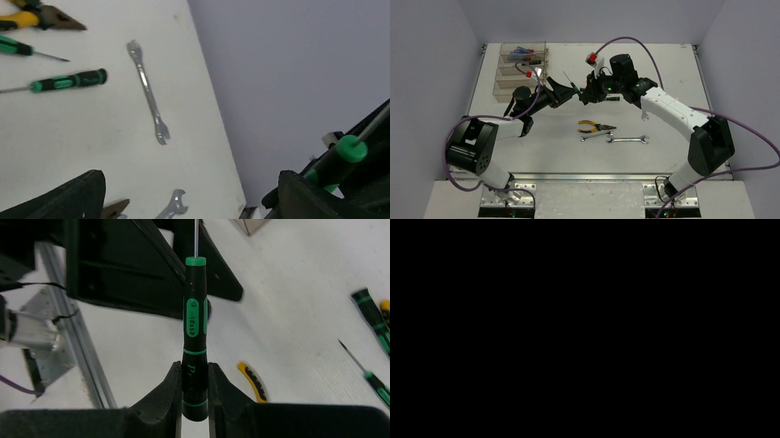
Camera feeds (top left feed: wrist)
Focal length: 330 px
Query: How far from the tips of my gripper is the wrench near (149, 90)? Measure in cm.
Result: 35.4cm
